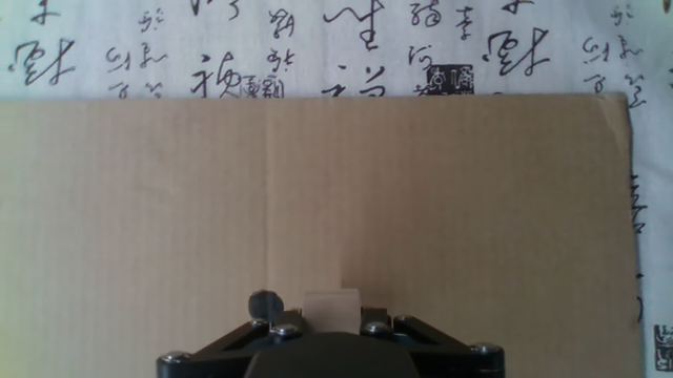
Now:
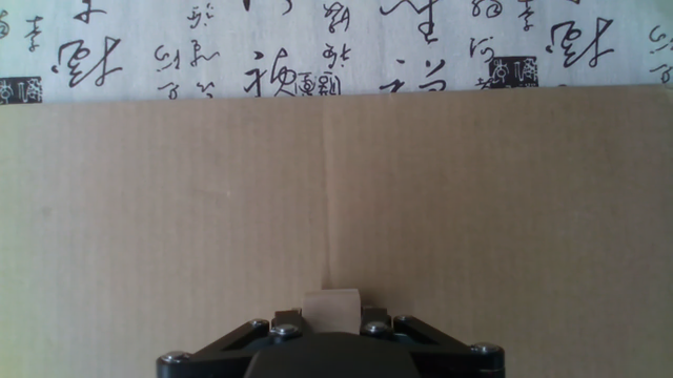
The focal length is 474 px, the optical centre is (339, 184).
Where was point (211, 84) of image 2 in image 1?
[160, 85]
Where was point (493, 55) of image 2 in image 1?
[431, 62]
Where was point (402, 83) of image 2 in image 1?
[343, 88]
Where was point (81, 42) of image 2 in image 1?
[37, 43]
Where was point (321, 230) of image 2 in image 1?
[260, 227]
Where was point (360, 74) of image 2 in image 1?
[303, 78]
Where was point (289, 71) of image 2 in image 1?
[234, 74]
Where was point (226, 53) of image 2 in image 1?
[174, 55]
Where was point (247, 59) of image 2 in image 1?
[195, 61]
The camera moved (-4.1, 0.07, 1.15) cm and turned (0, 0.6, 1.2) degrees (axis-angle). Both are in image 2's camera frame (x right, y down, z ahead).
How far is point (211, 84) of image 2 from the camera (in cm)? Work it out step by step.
Match in image 1: (160, 85)
Lens distortion: small
Without the rotation = (160, 85) rotated by (0, -0.6, -1.2) degrees = (152, 88)
Parallax in x = 152 − 211 = -59 px
Pixels from centre = 152 − 339 = -187 px
Depth = (focal length × move right − pixels from centre × move ahead) / parallax = (474 × (-4.1) − (-187) × 1.15) / (-59) = (-1943.4 − (-215.05)) / (-59) = -1728.35 / (-59) = 29.3 cm
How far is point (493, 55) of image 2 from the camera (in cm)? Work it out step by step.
Match in image 1: (431, 62)
Lens distortion: small
Without the rotation = (431, 62) rotated by (0, -0.6, -1.2) degrees = (423, 60)
Parallax in x = 423 − 493 = -70 px
Pixels from centre = 423 − 339 = 84 px
Depth = (focal length × move right − pixels from centre × move ahead) / parallax = (474 × (-4.1) − 84 × 1.15) / (-70) = (-1943.4 − 96.6) / (-70) = -2040 / (-70) = 29.1 cm
